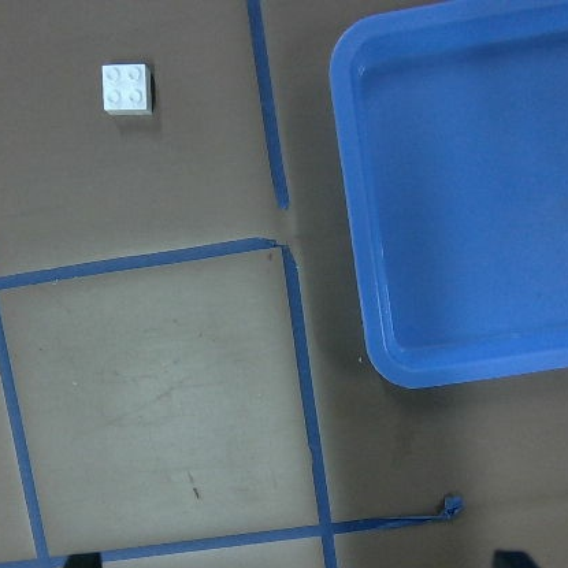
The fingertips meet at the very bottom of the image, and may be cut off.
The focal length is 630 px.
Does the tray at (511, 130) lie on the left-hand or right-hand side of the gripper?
right
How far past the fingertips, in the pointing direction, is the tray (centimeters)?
33.0 centimetres
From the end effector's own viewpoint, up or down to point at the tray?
up
